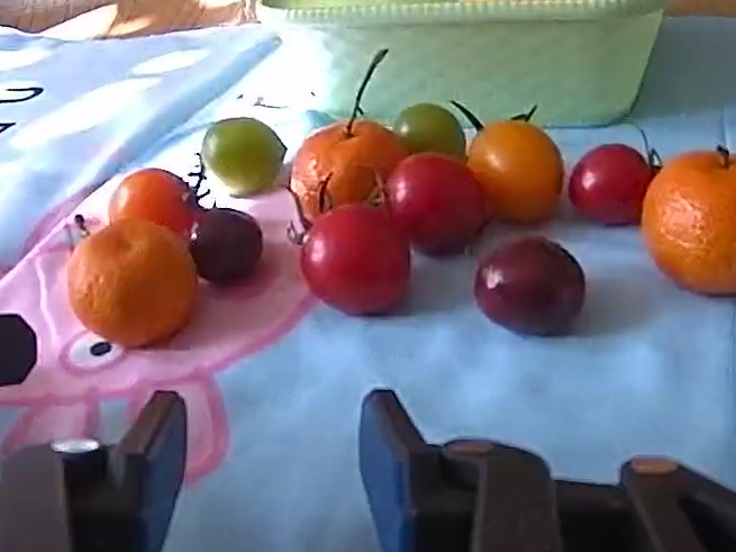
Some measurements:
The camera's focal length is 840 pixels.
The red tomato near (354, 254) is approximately 3.0 cm in width.
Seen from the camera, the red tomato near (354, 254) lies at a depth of 22.6 cm.
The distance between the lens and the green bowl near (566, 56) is 29.0 cm.
